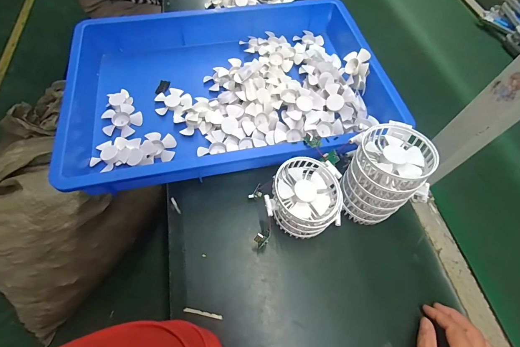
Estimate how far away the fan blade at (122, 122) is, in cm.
52.7
